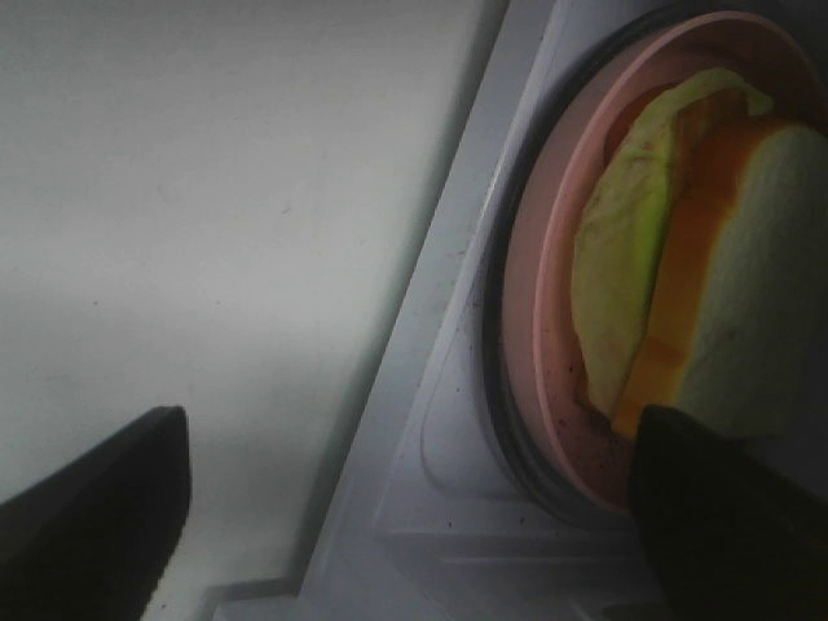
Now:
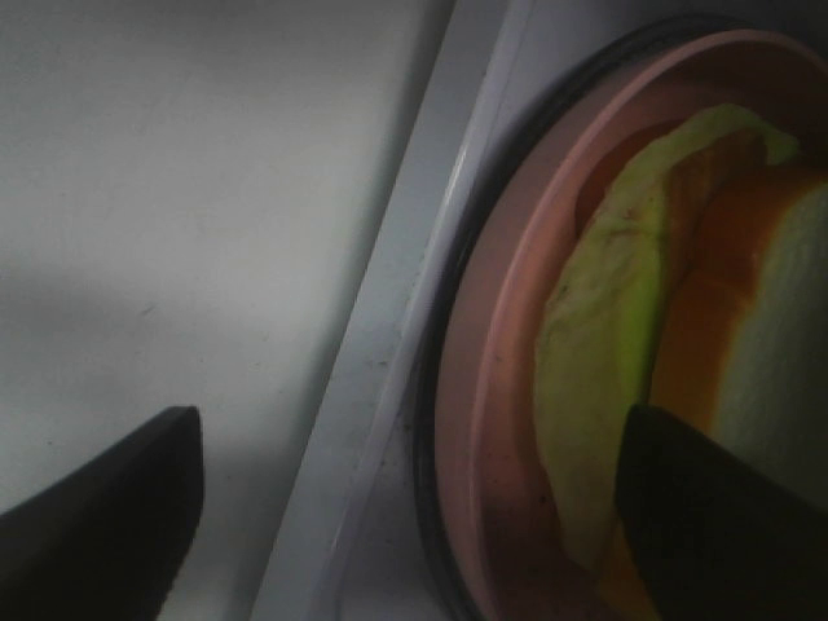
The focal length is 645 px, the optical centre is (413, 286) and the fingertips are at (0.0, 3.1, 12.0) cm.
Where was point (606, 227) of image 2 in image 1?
[629, 154]
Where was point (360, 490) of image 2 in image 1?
[441, 347]
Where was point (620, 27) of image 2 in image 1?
[640, 8]
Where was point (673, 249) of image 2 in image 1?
[676, 173]
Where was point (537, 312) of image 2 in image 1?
[576, 217]
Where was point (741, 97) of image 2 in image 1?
[731, 64]
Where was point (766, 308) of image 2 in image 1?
[742, 215]
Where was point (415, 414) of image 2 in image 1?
[483, 295]
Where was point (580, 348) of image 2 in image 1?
[606, 244]
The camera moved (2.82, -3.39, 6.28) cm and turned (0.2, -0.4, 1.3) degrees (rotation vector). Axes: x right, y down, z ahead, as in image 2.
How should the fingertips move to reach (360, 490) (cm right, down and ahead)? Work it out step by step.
In image 1: (441, 347)
Lens distortion: small
With the camera's turn undone = (441, 347) rotated by (-0.2, 0.4, -1.3) degrees = (447, 349)
Shift in y = 349 - 490 = -141 px
Pixels from centre = 349 - 286 = 63 px
Depth = (focal length * move down - pixels from centre * move ahead) / shift = (645 * (-3.39) - 63 * 6.28) / (-141) = (-2186.55 - 395.64) / (-141) = -2582.19 / (-141) = 18.3 cm
Right of the camera = (x - centre x) * depth / focal length = (360 - 413) * 18.3 / 645 = -1.5 cm
Down from the camera = (y - centre y) * depth / focal length = (490 - 286) * 18.3 / 645 = 5.8 cm
From the fingertips = (right, down, depth) - fingertips = (-1.5, 5.8, 18.3) - (0.0, 3.1, 12.0) = (-1.5, 2.7, 6.3) cm
Between the fingers? no
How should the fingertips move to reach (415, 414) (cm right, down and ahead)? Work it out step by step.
In image 1: (483, 295)
Lens distortion: small
With the camera's turn undone = (483, 295) rotated by (-0.2, 0.4, -1.3) degrees = (488, 296)
Shift in y = 296 - 414 = -118 px
Pixels from centre = 296 - 286 = 10 px
Depth = (focal length * move down - pixels from centre * move ahead) / shift = (645 * (-3.39) - 10 * 6.28) / (-118) = (-2186.55 - 62.8) / (-118) = -2249.35 / (-118) = 19.1 cm
Right of the camera = (x - centre x) * depth / focal length = (415 - 413) * 19.1 / 645 = 0.1 cm
Down from the camera = (y - centre y) * depth / focal length = (414 - 286) * 19.1 / 645 = 3.8 cm
From the fingertips = (right, down, depth) - fingertips = (0.1, 3.8, 19.1) - (0.0, 3.1, 12.0) = (0.1, 0.7, 7.1) cm
Between the fingers? no
